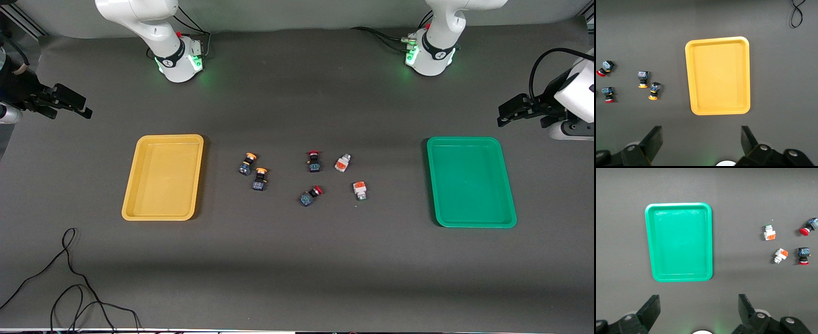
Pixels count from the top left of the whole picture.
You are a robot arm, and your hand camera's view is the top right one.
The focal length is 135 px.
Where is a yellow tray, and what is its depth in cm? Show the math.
Location: (718, 76)
Edges: (717, 38), (719, 114)
Size in the image = sqrt((719 - 717)^2 + (114 - 38)^2) = 76 px
Actual size: about 33.2 cm
Distance from the camera = focal length * actual size / size in the image = 135 * 33.2 / 76 = 59.0 cm
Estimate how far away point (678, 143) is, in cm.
69.1
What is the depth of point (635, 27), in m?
0.601
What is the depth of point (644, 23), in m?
0.593
